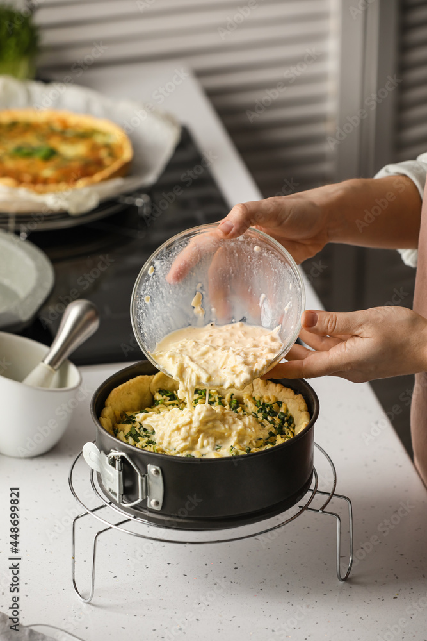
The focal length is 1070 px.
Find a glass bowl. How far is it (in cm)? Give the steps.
Position in the image: (220, 286)
Endpoints: (132, 293), (302, 281)
Span in pixels = sqrt((302 - 132)^2 + (293 - 281)^2) = 170 px
True span: about 15.5 cm
Distance from the camera = focal length * true span / span in pixels = 1070 * 15.5 / 170 = 97.6 cm
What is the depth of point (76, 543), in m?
0.980
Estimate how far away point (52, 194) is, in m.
1.435
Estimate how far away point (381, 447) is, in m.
1.096
